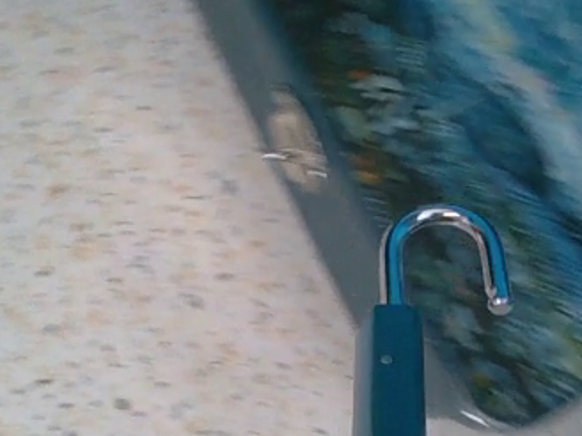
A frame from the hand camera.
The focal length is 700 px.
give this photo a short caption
an open padlock in front of a painted box on a speckled surface.
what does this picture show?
a teal padlock with its shiny metal shackle open, near a grey-edged box with a blue and green painted design and a metal fitting on its side, all over a pale speckled surface.
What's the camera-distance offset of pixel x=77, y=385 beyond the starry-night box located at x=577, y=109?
I'd say 4.5 centimetres.
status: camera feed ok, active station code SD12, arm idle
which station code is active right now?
the active station code is SD12.
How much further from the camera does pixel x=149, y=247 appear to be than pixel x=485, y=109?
6.0 centimetres.
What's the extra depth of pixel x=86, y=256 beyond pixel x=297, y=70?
by 5.9 centimetres
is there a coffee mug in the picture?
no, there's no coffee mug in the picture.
